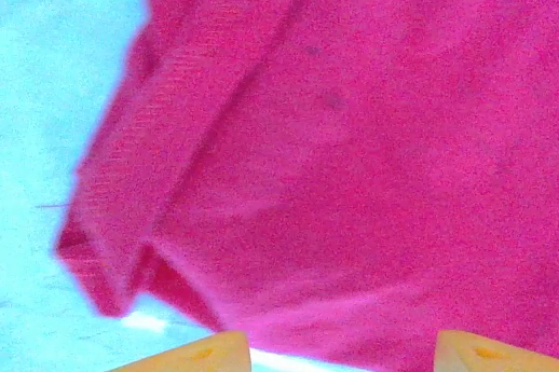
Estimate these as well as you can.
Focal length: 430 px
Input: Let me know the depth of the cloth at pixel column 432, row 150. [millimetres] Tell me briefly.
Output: About 158 millimeters from the camera.
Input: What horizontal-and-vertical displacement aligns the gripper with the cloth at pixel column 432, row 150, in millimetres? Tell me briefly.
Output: 34 millimeters to the right and 17 millimeters up.
